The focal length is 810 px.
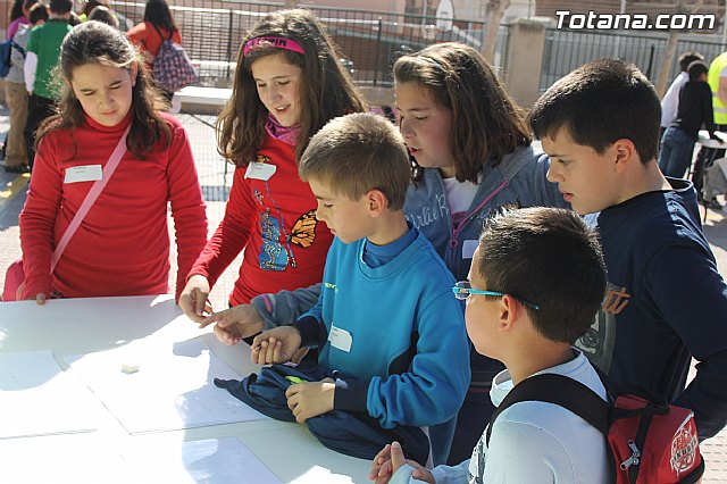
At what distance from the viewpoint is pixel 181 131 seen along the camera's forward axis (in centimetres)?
265

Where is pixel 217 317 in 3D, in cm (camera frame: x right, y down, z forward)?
(-38, 20, 210)

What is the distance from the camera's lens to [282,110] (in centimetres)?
226

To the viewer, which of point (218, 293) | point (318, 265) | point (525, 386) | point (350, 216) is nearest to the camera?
point (525, 386)

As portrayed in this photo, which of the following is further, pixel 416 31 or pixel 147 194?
pixel 416 31

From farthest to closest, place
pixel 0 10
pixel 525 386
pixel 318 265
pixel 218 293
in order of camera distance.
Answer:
1. pixel 0 10
2. pixel 218 293
3. pixel 318 265
4. pixel 525 386

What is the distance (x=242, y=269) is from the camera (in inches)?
95.5

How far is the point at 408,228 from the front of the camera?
181cm

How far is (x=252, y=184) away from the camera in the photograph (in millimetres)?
2346

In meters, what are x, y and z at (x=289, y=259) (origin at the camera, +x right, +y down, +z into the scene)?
(-0.21, 0.05, 2.29)

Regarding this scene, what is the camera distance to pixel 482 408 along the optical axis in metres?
2.00

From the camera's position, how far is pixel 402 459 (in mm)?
1416

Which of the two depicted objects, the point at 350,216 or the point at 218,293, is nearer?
the point at 350,216

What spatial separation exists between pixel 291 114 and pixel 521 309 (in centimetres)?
122

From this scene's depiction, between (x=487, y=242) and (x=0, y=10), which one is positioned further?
(x=0, y=10)

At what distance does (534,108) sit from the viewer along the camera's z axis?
1876 millimetres

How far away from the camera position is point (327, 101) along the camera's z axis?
2318 millimetres

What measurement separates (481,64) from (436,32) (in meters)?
17.2

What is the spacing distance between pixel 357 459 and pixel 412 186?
2.54ft

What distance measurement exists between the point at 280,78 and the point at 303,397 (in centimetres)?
97

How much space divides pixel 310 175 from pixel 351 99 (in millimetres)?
679

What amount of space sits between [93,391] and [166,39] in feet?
19.5

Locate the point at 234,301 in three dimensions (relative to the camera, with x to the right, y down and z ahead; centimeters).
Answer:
(-39, 18, 245)
